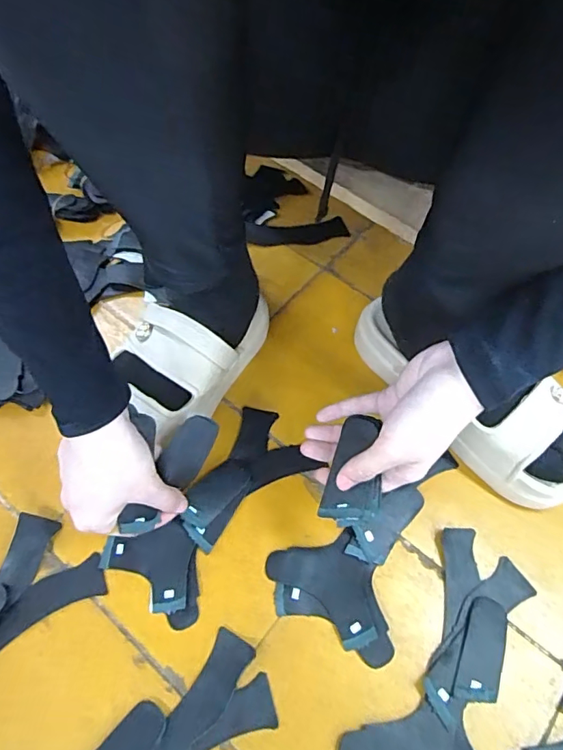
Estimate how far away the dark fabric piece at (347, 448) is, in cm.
36.8
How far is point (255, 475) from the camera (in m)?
0.45
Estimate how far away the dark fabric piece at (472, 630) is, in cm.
39.8
